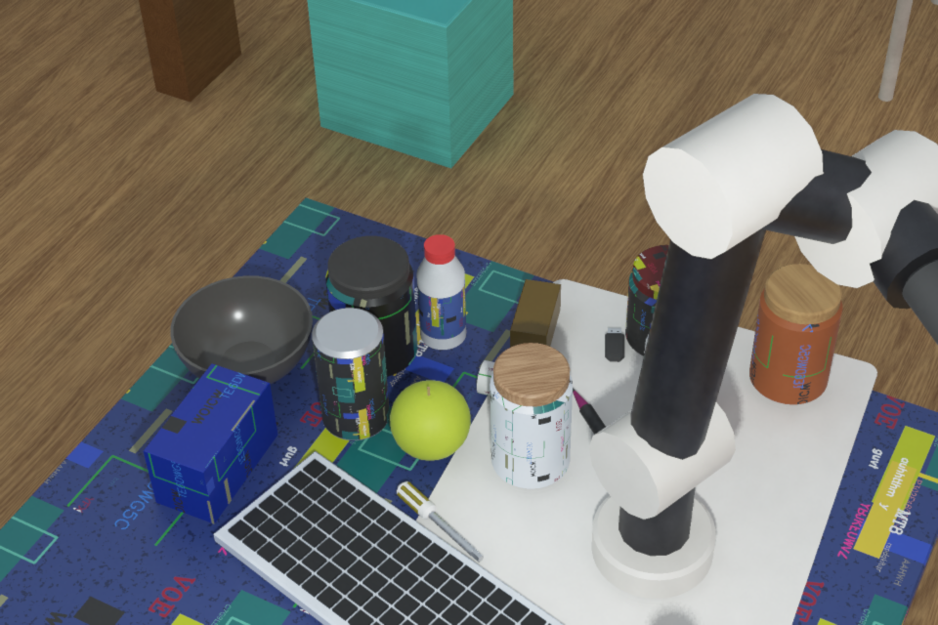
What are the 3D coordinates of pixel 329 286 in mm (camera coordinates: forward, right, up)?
(1536, -135, 25)

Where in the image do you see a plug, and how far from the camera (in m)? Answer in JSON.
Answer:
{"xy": [615, 345], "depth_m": 1.606}

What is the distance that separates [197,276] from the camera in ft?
9.267

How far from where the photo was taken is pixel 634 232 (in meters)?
2.885

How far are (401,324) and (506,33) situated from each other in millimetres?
1606

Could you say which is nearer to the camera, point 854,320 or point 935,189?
point 935,189

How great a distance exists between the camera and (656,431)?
1269mm

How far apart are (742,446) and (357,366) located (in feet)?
1.237

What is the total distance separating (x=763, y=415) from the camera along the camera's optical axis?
1.547 metres

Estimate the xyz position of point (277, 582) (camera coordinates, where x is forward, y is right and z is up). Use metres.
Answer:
(1.401, -0.169, -0.238)

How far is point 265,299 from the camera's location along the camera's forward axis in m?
1.633

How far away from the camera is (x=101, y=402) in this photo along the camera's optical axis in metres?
2.611

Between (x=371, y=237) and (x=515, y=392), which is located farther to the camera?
(x=371, y=237)

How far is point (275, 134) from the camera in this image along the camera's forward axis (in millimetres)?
3116

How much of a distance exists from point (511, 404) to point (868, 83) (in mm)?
2015

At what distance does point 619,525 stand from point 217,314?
1.610 ft

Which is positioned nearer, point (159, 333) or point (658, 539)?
point (658, 539)

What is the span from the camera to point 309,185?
300.2 cm

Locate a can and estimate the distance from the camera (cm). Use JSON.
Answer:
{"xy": [351, 373], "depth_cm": 146.6}
